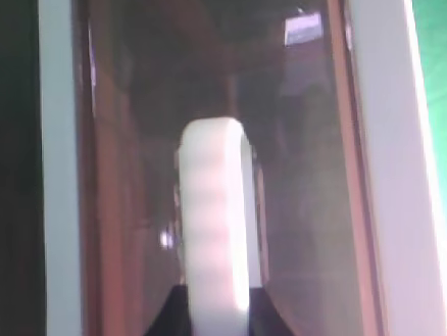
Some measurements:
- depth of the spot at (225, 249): 9.8 cm
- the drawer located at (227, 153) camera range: 10.1 cm
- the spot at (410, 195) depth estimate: 11.9 cm
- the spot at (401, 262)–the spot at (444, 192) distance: 24.2 cm
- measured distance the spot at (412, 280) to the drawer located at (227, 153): 5.4 cm
